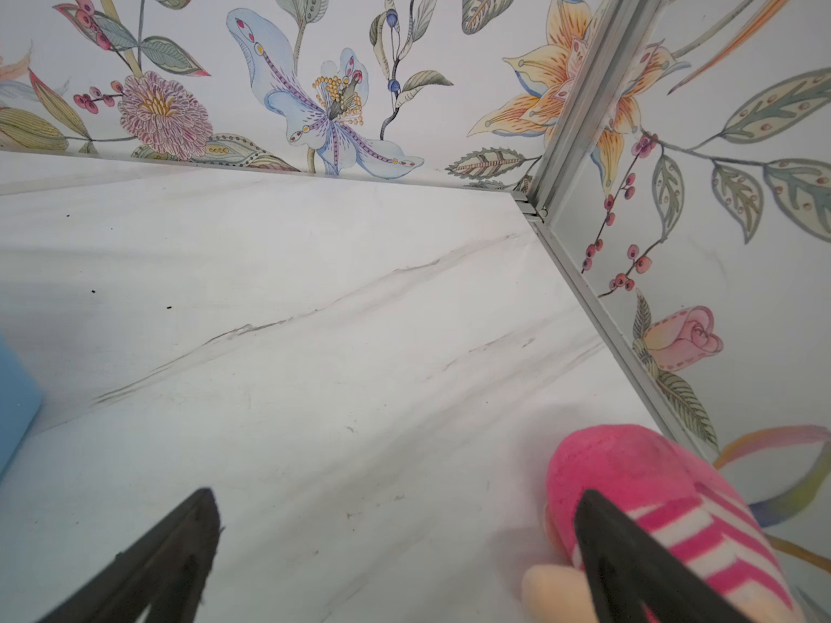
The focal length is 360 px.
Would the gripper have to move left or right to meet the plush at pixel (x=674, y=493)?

Right

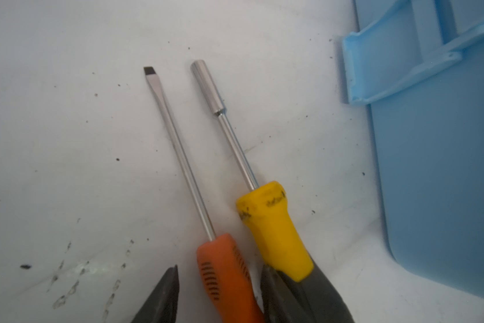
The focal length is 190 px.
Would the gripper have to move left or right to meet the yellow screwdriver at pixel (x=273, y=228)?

Right

